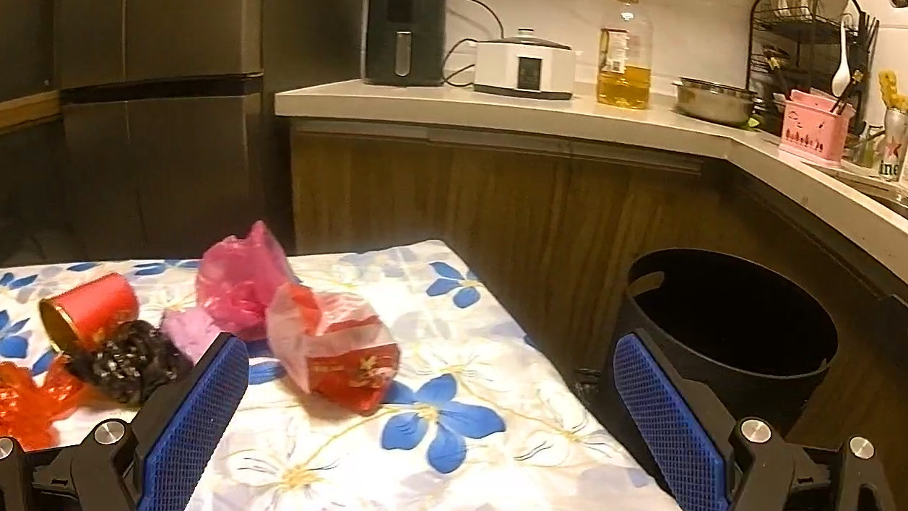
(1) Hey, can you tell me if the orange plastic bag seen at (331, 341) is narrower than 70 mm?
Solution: no
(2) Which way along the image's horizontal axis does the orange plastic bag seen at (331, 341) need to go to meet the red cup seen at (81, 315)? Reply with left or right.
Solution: left
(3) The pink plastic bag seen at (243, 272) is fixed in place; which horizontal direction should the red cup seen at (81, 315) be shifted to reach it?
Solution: right
